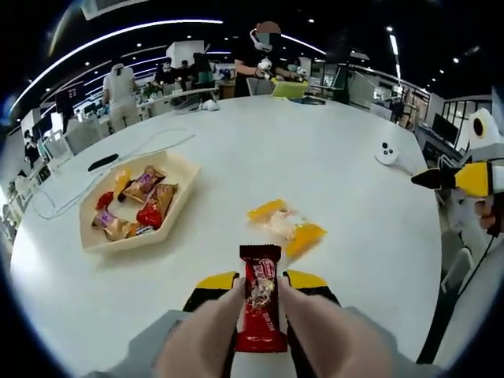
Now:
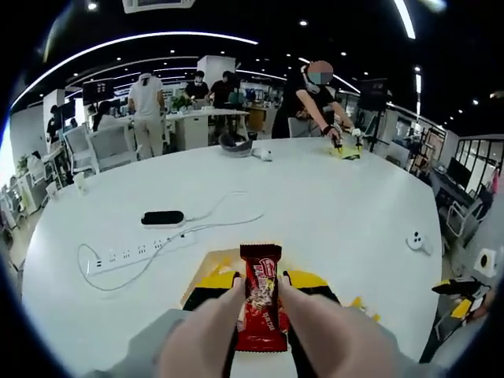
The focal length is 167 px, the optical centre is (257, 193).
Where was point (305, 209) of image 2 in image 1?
[235, 131]
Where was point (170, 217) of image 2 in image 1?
[108, 160]
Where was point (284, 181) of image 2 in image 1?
[223, 118]
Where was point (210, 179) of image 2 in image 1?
[154, 130]
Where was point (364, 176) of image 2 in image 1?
[324, 112]
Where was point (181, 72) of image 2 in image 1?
[152, 64]
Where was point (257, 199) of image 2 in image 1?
[187, 132]
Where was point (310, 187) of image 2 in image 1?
[250, 119]
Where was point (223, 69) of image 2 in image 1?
[192, 53]
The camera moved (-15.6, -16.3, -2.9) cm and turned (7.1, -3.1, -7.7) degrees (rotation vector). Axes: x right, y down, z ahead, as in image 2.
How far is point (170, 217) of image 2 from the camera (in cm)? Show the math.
Match in image 1: (108, 160)
Lens distortion: too large to triangulate
Depth ≈ 36.9 cm
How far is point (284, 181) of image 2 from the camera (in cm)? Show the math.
Match in image 1: (223, 118)
Lens distortion: too large to triangulate
Depth ≈ 60.2 cm
